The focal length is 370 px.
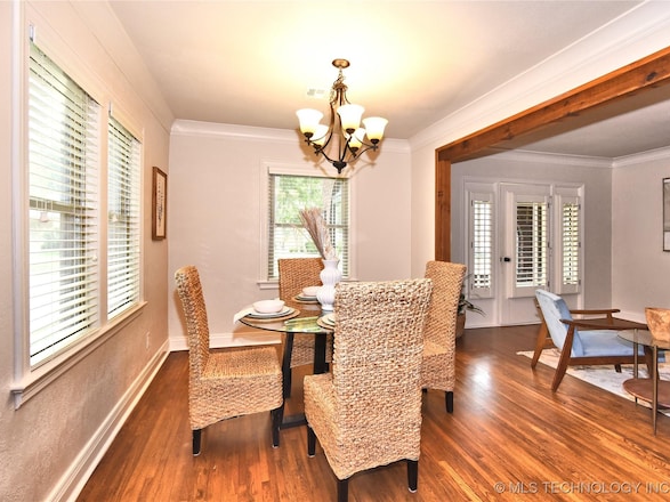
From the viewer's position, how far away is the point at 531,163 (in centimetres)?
541

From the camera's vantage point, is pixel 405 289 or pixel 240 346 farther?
pixel 240 346

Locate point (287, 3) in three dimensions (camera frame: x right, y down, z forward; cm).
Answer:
(-26, -137, 205)

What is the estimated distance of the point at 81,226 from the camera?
200 cm

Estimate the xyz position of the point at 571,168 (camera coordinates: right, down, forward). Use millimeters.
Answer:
(3647, -1276, 5594)

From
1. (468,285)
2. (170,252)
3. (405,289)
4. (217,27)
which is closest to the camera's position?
(405,289)

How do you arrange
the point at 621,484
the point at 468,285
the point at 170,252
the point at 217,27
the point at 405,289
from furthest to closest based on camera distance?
the point at 468,285
the point at 170,252
the point at 217,27
the point at 621,484
the point at 405,289

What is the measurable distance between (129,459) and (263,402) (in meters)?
0.81

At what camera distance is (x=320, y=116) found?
8.54ft

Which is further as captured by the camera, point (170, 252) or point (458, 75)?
point (170, 252)

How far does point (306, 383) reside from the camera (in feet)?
6.73

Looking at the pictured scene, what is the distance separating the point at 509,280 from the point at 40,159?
535 centimetres

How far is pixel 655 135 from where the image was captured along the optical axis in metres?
4.37

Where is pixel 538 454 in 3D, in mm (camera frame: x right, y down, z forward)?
(1192, 1194, 2130)

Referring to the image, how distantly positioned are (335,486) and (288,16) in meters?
2.60

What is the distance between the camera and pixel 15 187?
137 centimetres

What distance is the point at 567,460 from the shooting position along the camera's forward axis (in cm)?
207

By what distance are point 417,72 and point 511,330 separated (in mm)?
3810

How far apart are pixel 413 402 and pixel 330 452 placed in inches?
17.8

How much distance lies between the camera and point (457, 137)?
3781mm

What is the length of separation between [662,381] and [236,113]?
4.33 m

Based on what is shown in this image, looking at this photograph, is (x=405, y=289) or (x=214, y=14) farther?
(x=214, y=14)

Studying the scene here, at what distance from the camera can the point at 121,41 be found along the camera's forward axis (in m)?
2.35
